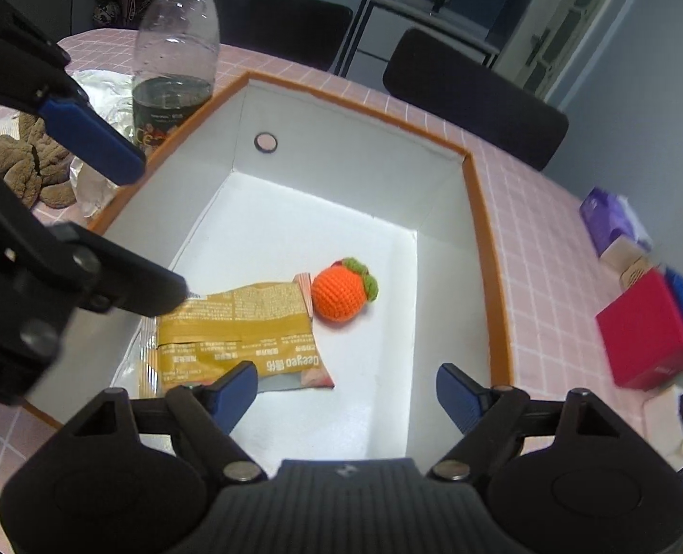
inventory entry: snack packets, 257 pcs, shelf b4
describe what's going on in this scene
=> a black gripper with blue pads is held over a white, orange-rimmed box on a pink checked table. inside the box are a yellow packet and a small orange crocheted fruit with green leaves. a bottle of dark liquid, some other items and black chairs are around the table.
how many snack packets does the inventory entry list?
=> 257 pcs
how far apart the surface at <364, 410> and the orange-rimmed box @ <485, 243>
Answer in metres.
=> Around 0.146 m
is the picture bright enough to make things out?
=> yes, it's lit well enough
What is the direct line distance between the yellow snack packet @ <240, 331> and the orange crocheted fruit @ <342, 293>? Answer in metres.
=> Around 0.079 m
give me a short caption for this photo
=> a gripper reaches over a white box holding a yellow packet and a crocheted orange fruit.
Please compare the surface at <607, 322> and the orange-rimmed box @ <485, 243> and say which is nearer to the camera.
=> The orange-rimmed box @ <485, 243>
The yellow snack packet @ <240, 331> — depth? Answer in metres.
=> Around 0.226 m
